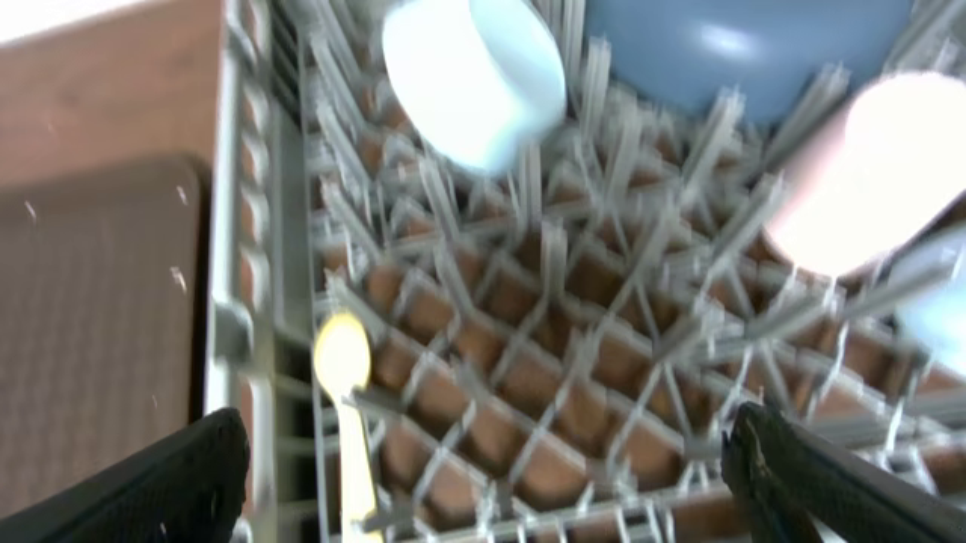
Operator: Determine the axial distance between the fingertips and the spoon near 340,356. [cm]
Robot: around 16.2 cm
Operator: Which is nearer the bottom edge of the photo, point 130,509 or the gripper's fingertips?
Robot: point 130,509
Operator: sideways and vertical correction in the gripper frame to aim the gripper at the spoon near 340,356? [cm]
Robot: left 8.0 cm, down 9.1 cm
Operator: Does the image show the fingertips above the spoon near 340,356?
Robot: no
